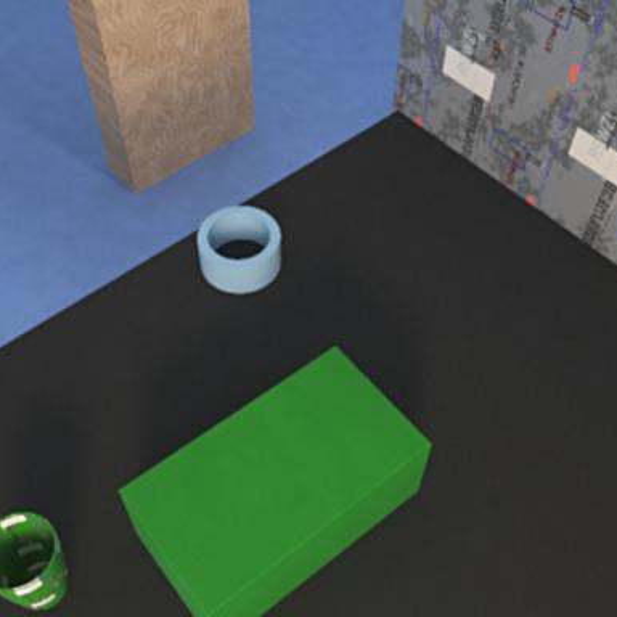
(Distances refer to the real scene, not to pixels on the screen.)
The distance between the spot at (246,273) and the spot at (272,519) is 34.1 centimetres.
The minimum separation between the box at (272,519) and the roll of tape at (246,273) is 17.6 centimetres.
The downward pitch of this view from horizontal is 53 deg.
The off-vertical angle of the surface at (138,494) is 90 deg.
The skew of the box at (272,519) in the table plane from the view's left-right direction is 39 deg.
